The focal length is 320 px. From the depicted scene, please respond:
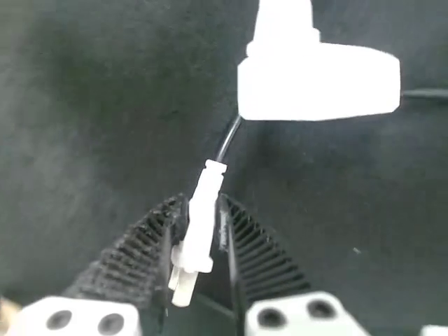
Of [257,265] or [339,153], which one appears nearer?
[257,265]

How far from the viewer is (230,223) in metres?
0.115

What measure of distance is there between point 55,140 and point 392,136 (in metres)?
0.166

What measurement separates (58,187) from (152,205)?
0.171ft

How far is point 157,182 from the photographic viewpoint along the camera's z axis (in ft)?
0.543

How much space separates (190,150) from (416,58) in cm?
11.0

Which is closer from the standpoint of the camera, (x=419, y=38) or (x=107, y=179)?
(x=419, y=38)

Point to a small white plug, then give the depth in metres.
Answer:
[196,224], 0.125 metres

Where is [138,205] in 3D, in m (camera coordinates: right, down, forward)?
(-0.044, 0.023, 0.170)

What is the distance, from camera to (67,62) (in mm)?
156

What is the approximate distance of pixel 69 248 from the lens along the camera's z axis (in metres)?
0.180

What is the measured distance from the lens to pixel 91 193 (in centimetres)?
17.1

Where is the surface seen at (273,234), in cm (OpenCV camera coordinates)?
(1.8, 2.4, 10.7)

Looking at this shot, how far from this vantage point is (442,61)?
0.454 ft

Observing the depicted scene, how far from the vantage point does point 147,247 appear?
0.099 meters

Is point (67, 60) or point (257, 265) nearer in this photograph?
point (257, 265)

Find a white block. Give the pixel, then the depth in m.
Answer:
(318, 80), 0.113 m

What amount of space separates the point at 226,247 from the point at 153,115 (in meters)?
0.079

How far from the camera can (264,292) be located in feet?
0.275
